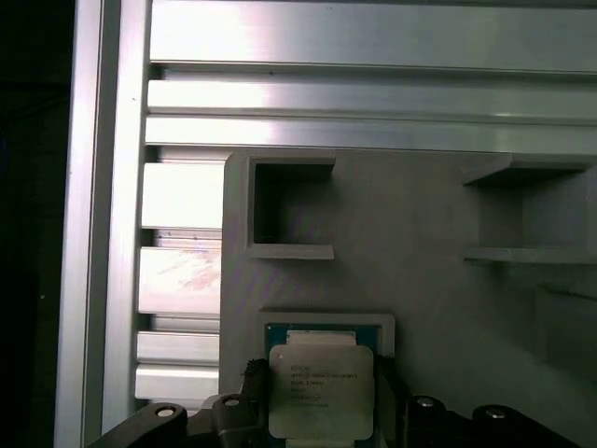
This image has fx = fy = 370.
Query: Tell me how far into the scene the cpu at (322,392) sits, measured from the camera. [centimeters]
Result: 14.6 cm.
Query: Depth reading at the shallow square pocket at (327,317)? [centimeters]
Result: 15.4 cm.
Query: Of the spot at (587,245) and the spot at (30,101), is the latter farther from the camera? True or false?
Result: True.
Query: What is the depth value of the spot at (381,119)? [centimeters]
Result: 17.5 cm.
